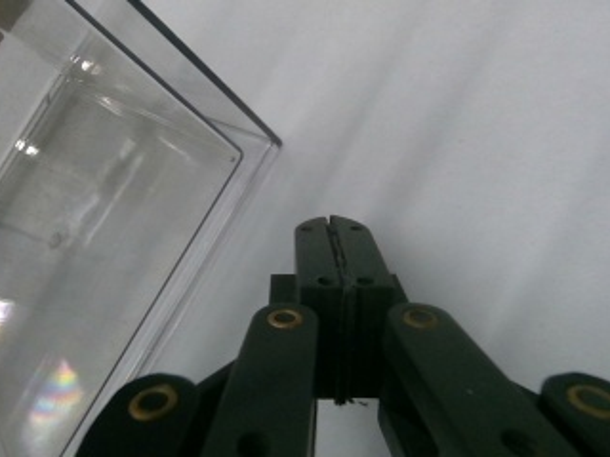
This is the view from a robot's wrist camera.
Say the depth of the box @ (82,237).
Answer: 18.5 cm
